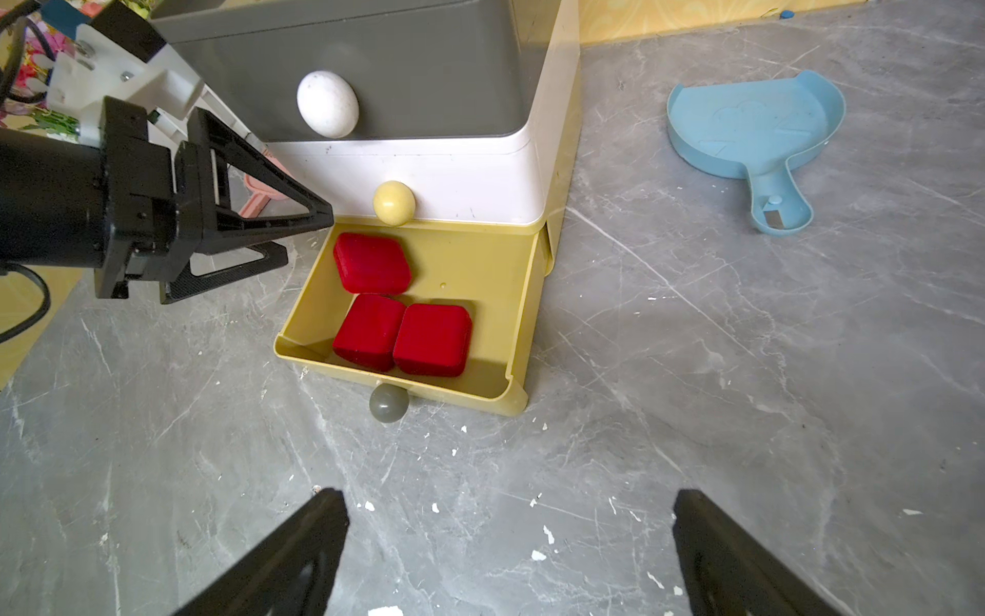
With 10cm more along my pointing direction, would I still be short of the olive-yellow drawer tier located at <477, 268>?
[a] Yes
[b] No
[a]
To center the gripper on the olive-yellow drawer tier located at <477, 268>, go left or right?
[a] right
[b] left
[b]
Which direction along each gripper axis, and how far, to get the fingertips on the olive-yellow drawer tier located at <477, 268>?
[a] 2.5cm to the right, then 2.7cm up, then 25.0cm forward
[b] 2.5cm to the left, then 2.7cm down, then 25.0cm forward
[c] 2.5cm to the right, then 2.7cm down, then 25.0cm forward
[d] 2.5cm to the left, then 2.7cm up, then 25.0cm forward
[b]
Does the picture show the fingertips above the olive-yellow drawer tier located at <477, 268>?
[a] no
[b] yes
[a]
